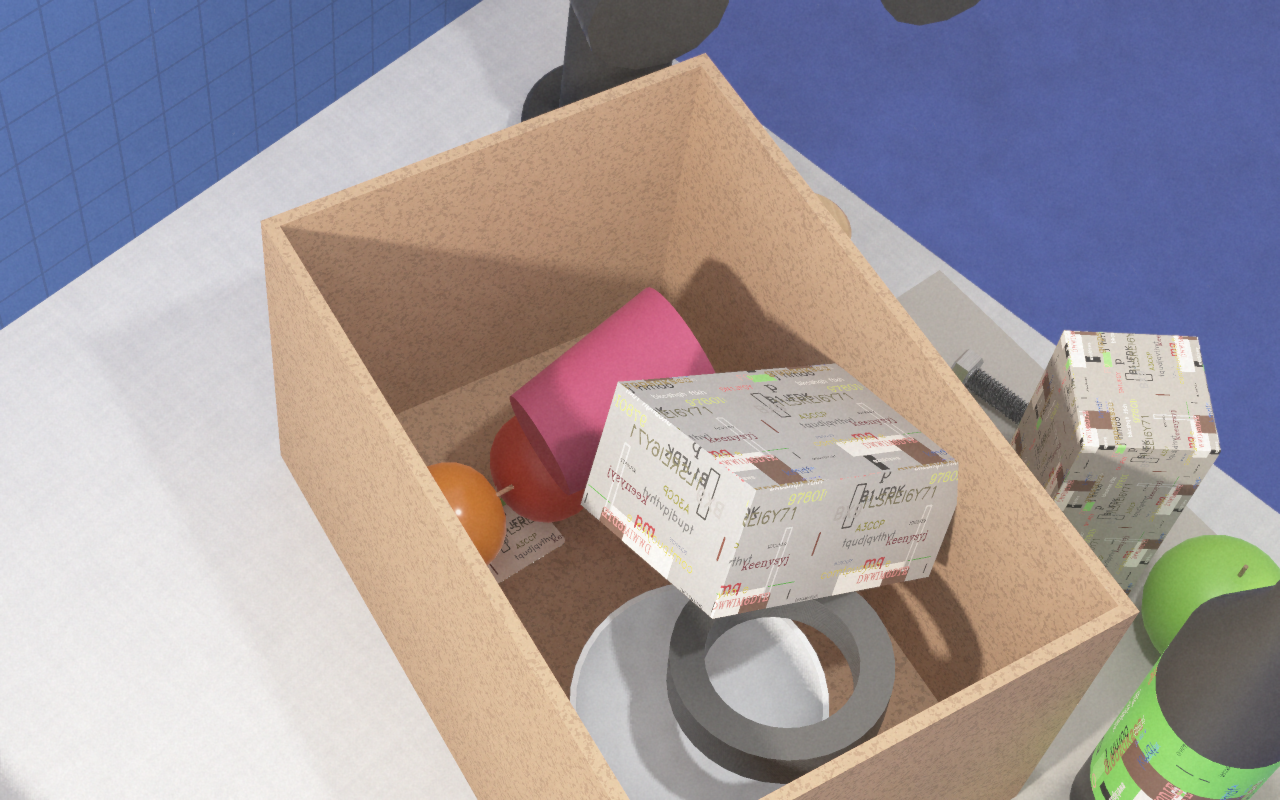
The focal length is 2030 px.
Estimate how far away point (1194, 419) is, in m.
1.025
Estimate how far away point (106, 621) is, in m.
1.112
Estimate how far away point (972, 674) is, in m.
1.083
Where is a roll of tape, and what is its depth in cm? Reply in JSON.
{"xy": [779, 745], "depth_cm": 95.3}
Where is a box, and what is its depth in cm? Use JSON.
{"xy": [770, 486], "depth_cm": 92.0}
